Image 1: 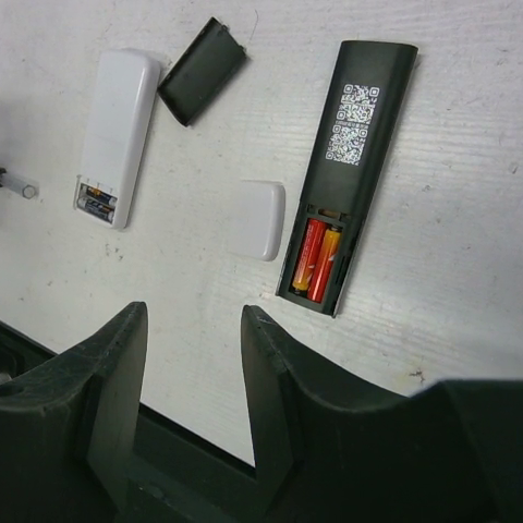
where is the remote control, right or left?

Right.

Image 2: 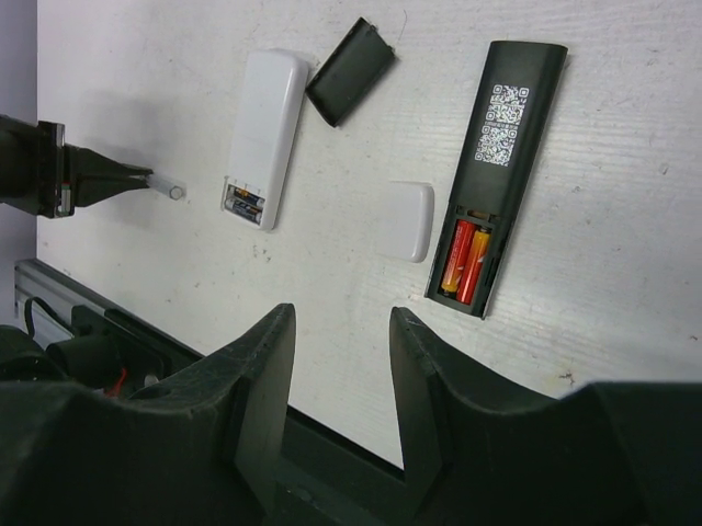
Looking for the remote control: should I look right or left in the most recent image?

Right.

